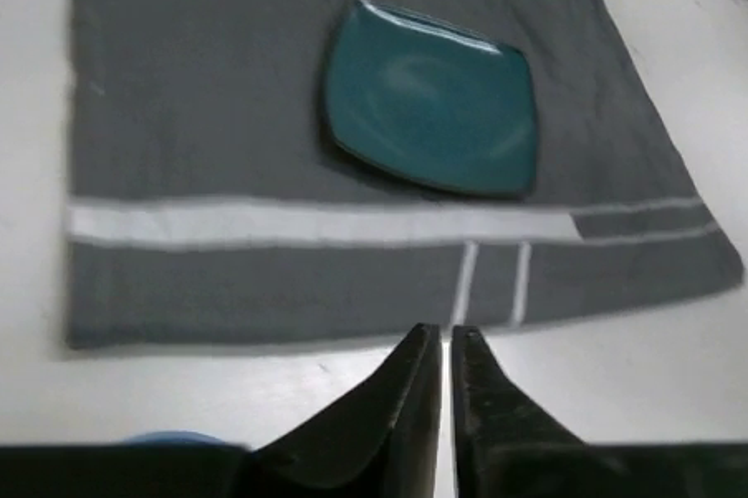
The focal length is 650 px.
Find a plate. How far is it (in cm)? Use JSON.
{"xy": [427, 100], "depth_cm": 53.8}
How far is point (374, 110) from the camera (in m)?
0.508
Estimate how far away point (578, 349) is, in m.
0.495
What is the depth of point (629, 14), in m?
0.753
